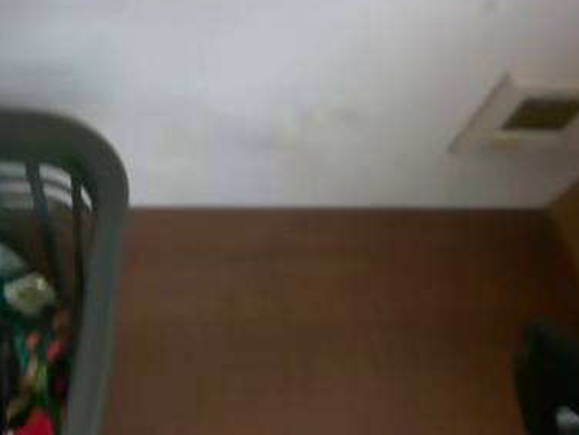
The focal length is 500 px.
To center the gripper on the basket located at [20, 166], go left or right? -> left
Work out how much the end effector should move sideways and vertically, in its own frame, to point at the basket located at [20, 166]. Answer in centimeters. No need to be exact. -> 18 cm to the left, 8 cm down
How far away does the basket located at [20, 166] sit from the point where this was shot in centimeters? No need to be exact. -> approx. 36 cm
